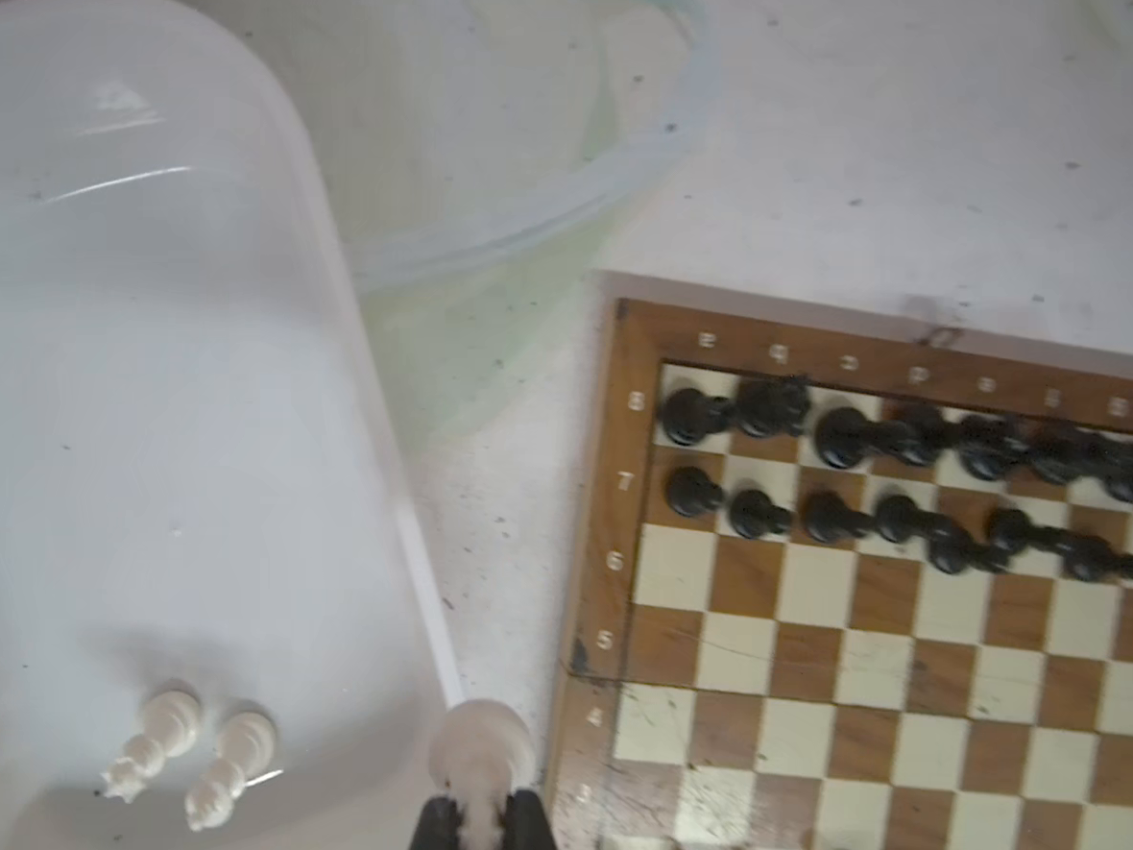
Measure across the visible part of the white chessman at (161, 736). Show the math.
True size ~ 3.8 cm
Edges: (123, 800), (188, 693)
Size in the image = sqrt((188 - 123)**2 + (800 - 693)**2) = 125 px
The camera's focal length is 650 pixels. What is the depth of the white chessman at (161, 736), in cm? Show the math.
Distance from the camera = focal length * true size / size in the image = 650 * 3.8 / 125 = 19.8 cm
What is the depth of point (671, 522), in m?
0.220
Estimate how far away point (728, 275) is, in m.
0.233
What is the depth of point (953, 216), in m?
0.238
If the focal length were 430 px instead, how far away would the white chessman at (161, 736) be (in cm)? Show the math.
Distance from the camera = focal length * true size / size in the image = 430 * 3.8 / 125 = 13.1 cm
